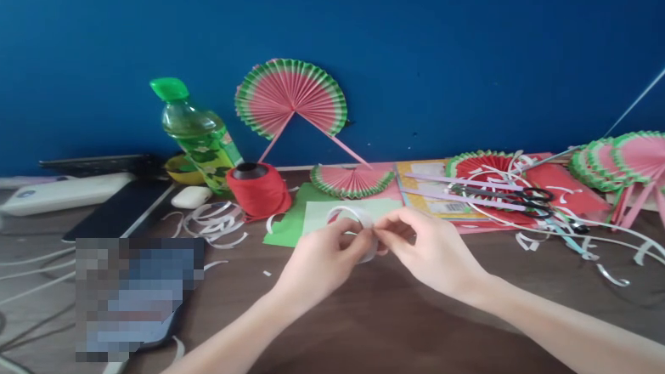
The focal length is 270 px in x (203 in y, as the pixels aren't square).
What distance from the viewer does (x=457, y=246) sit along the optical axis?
208mm

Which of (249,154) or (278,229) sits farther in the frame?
(249,154)

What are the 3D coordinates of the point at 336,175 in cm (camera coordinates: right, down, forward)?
(0.8, -2.4, 45.4)

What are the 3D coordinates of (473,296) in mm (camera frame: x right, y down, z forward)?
(110, 114, 190)

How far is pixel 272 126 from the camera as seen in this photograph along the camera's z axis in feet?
1.384

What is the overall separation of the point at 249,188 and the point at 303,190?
4.23 inches

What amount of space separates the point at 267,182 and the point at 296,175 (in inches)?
4.55

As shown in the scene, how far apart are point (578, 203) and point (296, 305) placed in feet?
1.358

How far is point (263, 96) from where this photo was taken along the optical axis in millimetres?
389

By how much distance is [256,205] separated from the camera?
0.379 metres

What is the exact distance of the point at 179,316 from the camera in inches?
11.15

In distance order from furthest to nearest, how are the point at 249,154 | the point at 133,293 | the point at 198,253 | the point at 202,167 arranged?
the point at 249,154 → the point at 202,167 → the point at 198,253 → the point at 133,293

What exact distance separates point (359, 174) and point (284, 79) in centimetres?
19.9

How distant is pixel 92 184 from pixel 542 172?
705 millimetres

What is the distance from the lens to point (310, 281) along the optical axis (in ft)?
0.700

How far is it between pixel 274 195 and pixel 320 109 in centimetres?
17.1

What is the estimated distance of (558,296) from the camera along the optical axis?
0.829 ft

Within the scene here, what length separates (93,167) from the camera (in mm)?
472

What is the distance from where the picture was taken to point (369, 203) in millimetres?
398

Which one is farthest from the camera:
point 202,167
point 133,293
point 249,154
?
point 249,154

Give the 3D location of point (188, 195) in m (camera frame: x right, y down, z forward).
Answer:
(-0.209, 0.019, 0.435)
